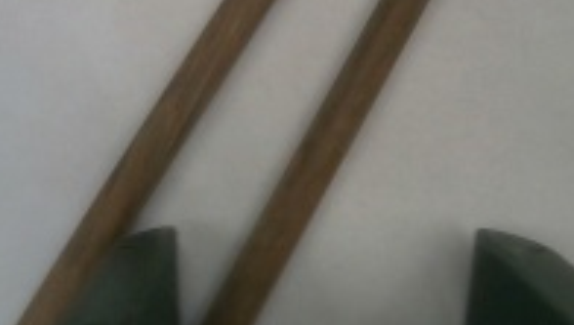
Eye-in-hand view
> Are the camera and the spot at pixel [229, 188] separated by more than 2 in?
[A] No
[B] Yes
[B] Yes
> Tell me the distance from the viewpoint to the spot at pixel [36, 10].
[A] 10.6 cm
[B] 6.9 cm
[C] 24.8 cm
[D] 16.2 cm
[A] 10.6 cm
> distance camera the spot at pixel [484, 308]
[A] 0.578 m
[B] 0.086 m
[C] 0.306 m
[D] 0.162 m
[B] 0.086 m
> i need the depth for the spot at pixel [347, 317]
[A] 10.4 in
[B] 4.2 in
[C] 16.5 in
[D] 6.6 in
[B] 4.2 in
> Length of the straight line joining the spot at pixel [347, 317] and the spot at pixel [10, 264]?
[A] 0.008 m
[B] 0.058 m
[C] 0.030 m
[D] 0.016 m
[B] 0.058 m
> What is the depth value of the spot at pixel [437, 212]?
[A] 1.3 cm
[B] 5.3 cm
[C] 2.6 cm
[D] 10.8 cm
[D] 10.8 cm
